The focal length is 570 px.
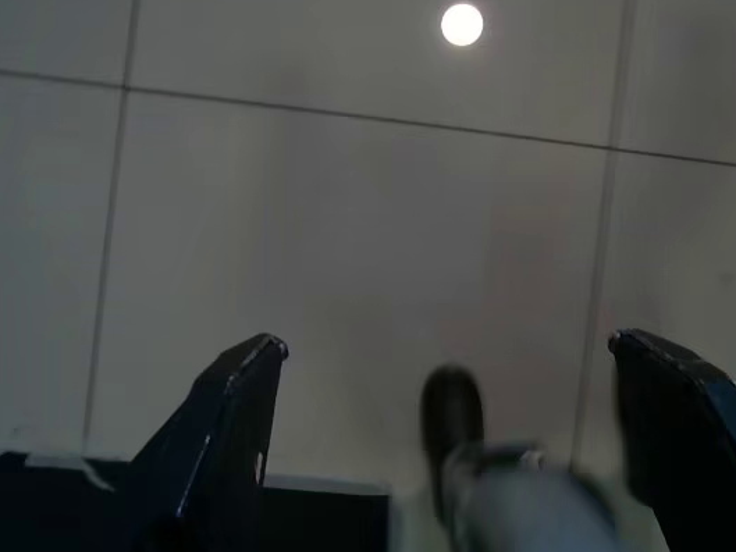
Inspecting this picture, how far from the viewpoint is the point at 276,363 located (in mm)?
112

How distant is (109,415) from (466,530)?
20.04 inches

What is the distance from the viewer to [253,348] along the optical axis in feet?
0.33

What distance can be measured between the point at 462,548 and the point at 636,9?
0.67 m

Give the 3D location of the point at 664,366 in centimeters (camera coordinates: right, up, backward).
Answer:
(4.8, -1.5, -8.9)

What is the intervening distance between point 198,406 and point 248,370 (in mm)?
13

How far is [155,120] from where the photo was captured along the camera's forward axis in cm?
66.6

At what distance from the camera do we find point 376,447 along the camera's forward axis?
668 millimetres

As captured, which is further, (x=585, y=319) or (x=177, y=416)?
(x=585, y=319)

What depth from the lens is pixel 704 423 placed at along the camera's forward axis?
0.08m

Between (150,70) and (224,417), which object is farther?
(150,70)

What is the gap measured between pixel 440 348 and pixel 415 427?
98 mm

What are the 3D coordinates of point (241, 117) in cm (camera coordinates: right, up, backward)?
(-14.7, 18.5, -66.7)

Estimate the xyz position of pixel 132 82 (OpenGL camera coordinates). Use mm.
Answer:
(-271, 224, -666)

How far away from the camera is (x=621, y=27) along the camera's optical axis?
2.226 feet

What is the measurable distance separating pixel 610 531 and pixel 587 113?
0.55 metres

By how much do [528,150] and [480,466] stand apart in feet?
1.44

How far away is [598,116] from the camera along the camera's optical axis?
67.2 centimetres

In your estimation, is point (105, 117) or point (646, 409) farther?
point (105, 117)

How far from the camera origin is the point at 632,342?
0.10 metres

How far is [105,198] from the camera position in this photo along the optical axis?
2.182ft
